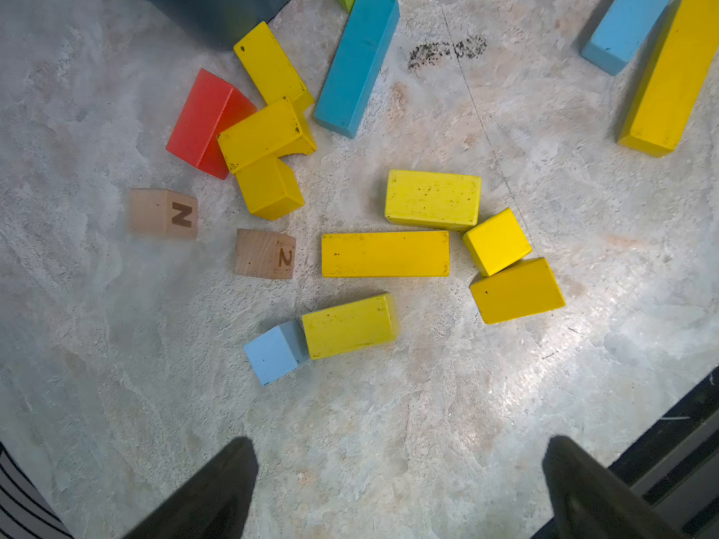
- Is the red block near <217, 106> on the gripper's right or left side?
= left
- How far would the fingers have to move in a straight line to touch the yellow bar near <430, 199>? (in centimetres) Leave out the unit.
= 13.6
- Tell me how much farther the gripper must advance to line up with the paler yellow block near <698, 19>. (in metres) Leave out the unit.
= 0.169
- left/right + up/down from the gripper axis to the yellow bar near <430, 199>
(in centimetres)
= right by 1.9 / up by 4.0
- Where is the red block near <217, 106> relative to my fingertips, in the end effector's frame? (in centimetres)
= left by 12.4 / up by 9.0 / forward by 17.0
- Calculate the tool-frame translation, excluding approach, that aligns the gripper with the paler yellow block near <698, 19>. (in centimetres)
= right by 18.3 / up by 13.4
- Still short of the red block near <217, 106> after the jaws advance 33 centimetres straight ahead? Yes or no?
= No.
